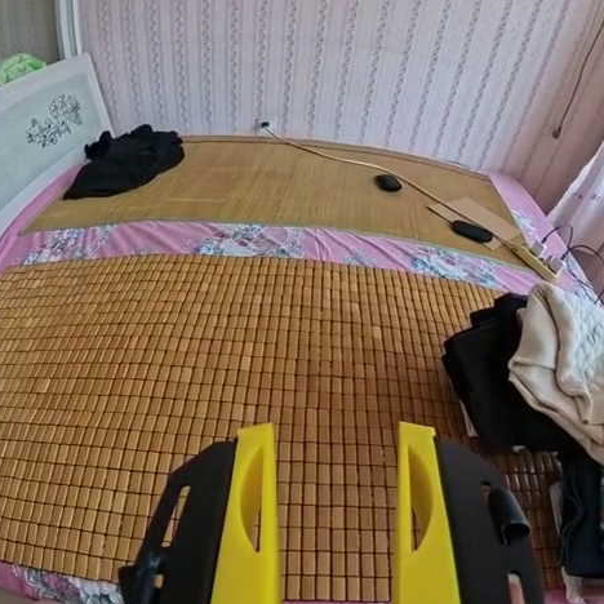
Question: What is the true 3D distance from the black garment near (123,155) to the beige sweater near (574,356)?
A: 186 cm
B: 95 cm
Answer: A: 186 cm

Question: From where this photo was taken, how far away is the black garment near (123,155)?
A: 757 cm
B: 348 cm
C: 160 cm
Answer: C: 160 cm

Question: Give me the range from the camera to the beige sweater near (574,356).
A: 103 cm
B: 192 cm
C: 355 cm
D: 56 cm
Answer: D: 56 cm

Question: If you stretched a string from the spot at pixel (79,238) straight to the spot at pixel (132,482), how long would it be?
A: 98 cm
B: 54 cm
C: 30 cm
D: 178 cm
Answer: A: 98 cm

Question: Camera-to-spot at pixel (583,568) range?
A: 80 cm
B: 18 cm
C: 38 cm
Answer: C: 38 cm

